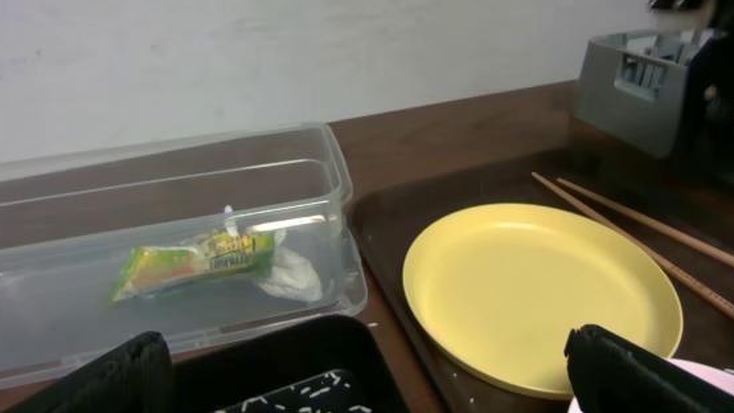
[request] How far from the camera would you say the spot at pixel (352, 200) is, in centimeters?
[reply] I'd say 44.6 cm.
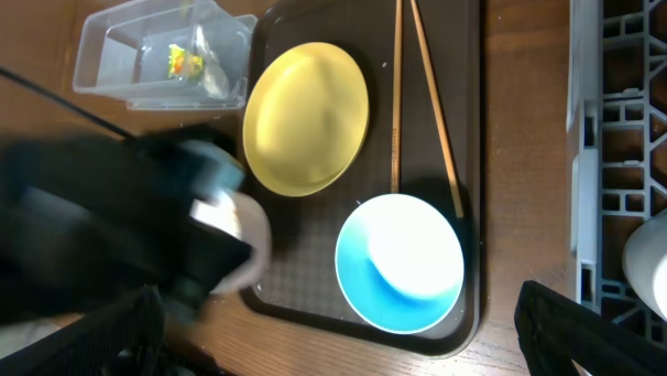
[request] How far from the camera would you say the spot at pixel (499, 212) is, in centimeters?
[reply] I'd say 31.6 cm.
